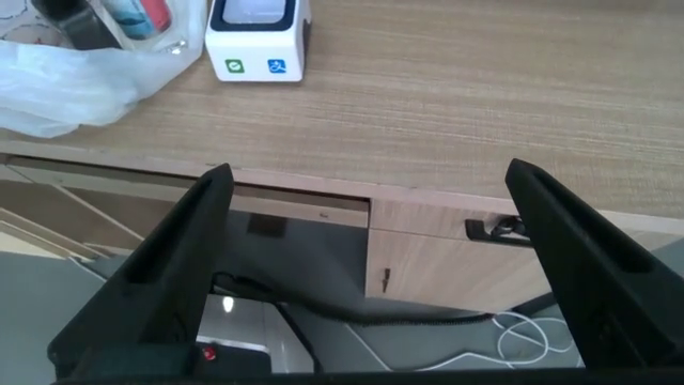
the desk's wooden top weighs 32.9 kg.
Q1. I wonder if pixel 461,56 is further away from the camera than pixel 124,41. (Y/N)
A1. Y

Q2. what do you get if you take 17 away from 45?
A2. you get 28.

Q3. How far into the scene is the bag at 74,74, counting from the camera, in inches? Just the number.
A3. 12.8

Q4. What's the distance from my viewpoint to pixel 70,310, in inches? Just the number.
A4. 39.0

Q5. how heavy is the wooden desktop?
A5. it weighs 32.9 kg.

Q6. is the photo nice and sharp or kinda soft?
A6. it's a bit soft, though the main things are still easy to make out.

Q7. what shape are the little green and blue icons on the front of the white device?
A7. they're roughly square.

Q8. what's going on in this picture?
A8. a gripper with two black fingers is held over the edge of a wooden desk, with a plastic bag and a small white device on top and drawers and cables below.

